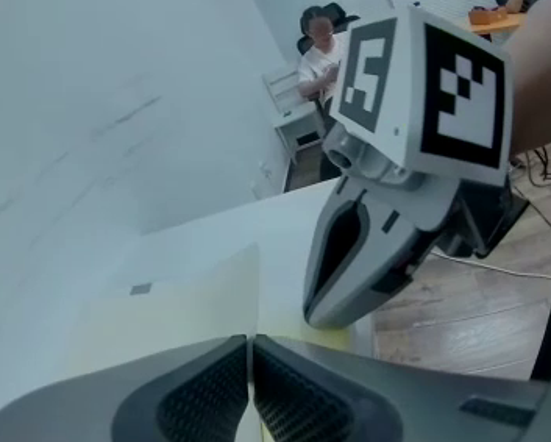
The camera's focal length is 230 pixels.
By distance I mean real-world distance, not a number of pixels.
Query: Report the point-to-point distance between point <130, 97> and point <440, 69>.
Result: 93.0cm
Query: At what distance from the camera does point <440, 69> appear?
Result: 7.2cm
Query: Depth check: which is nearer the camera, point <42, 197> or point <440, 135>?
Result: Point <440, 135>
Query: Find the distance between point <440, 135> and point <208, 206>.
Result: 96.4cm
Query: What's the as-the-crow-flies distance from point <42, 197> to point <61, 30>?
Result: 58.1cm
Query: How far does point <61, 30> lie from the point of view of this shot?
Result: 44.3cm
